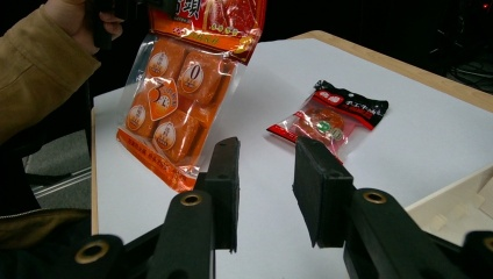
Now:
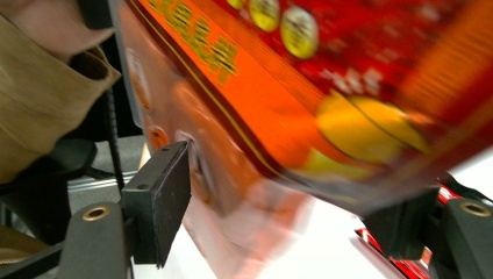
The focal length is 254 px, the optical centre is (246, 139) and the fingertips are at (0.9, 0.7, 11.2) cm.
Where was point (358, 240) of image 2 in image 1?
[270, 135]
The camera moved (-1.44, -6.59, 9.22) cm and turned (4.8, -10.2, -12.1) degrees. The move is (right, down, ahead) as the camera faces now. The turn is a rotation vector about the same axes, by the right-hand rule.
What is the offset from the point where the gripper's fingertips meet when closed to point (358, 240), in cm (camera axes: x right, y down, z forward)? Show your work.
Same point in image 1: (270, 135)
Lens distortion: small
With the camera's turn undone = (270, 135) rotated by (-4.8, 10.2, 12.1) degrees = (315, 167)
Disparity in y = 167 - 240 = -73 px
Pixels from centre = 167 - 139 = 28 px
Depth = (focal length * move down - pixels from centre * move ahead) / disparity = (254 * (-6.59) - 28 * 9.22) / (-73) = (-1673.86 - 258.16) / (-73) = -1932.02 / (-73) = 26.5 cm
Right of the camera: about 11.8 cm
Down from the camera: about 10.6 cm
Offset = (right, down, depth) - fingertips = (11.8, 10.6, 26.5) - (0.9, 0.7, 11.2) = (10.9, 9.9, 15.3) cm
Between the fingers? no
